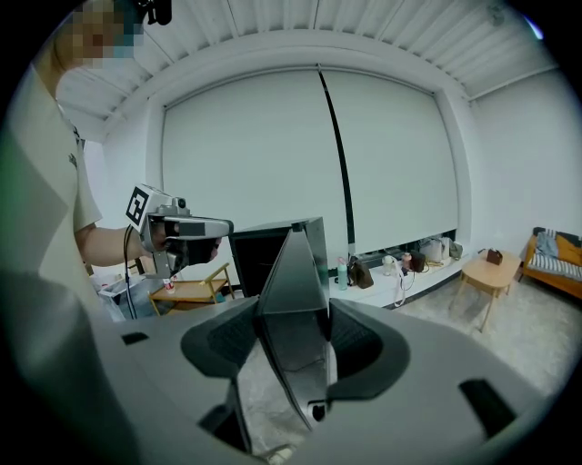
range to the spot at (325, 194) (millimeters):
1159
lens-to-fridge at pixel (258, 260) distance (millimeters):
681
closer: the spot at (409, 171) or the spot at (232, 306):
spot at (232, 306)
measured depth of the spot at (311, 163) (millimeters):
1110
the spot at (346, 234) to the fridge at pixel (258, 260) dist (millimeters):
876
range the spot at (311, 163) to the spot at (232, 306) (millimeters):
1223
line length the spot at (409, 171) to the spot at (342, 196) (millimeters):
849
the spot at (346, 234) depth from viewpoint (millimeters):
1228
